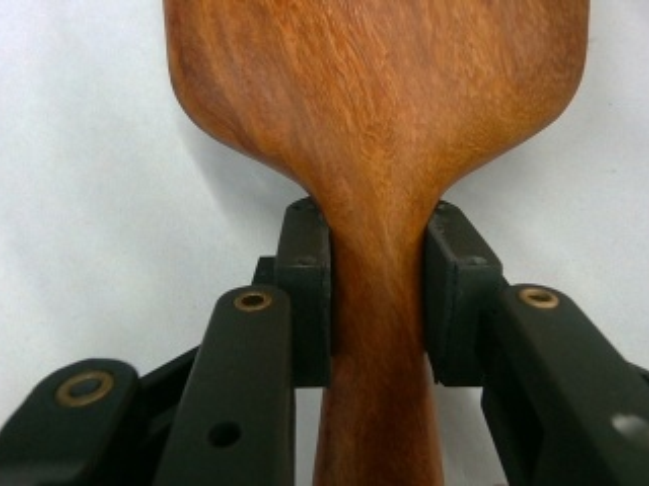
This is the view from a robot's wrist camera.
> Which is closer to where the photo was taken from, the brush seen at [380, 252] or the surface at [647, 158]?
brush seen at [380, 252]
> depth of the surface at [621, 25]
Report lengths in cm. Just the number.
11.5
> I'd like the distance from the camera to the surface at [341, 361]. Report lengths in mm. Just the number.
79
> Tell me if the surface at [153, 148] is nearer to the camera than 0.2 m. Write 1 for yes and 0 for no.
1
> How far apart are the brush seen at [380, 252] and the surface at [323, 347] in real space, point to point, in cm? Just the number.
1.9
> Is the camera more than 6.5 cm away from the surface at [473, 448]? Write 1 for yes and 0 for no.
1
